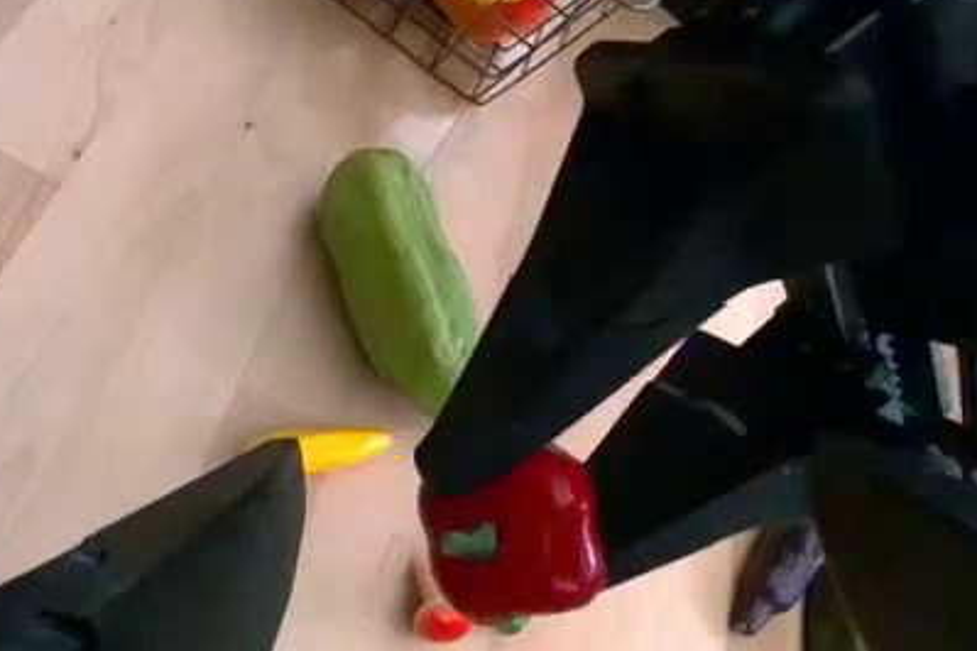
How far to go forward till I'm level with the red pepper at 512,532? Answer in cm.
about 0.8 centimeters
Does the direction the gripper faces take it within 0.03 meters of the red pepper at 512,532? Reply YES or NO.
YES
